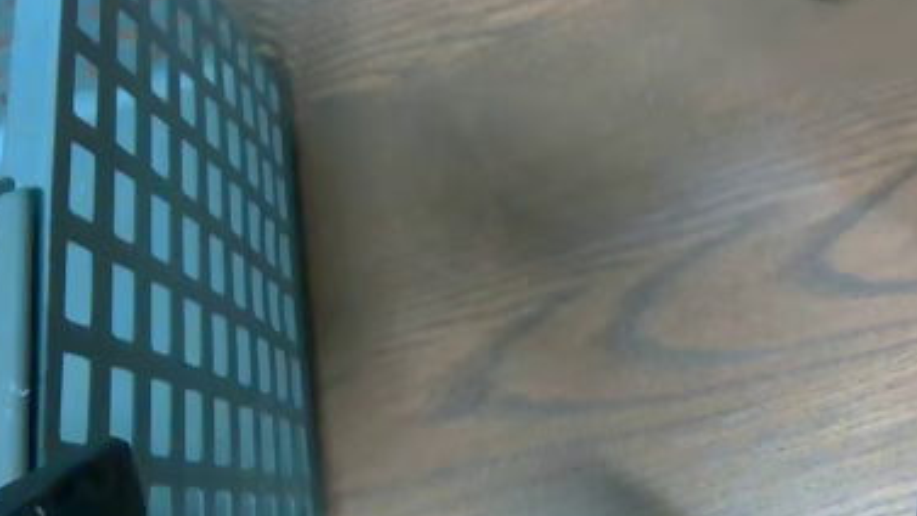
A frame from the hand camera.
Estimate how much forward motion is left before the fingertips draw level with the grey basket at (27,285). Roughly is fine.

Roughly 0.10 meters.

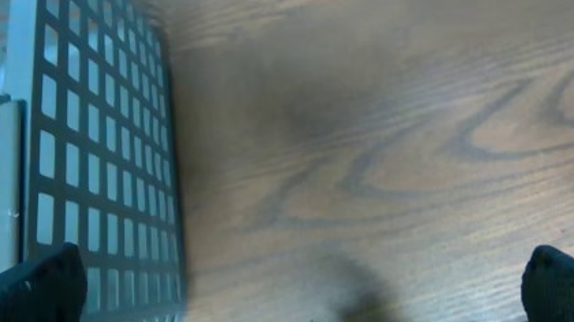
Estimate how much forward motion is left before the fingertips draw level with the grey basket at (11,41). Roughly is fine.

Roughly 0.15 meters.

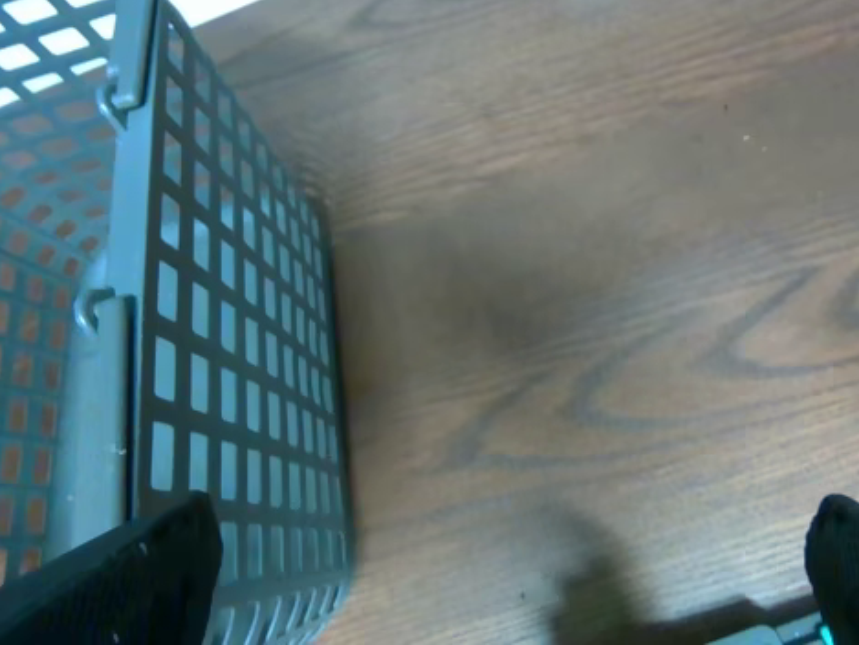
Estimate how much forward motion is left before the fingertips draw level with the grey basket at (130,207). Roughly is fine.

Roughly 0.15 meters.

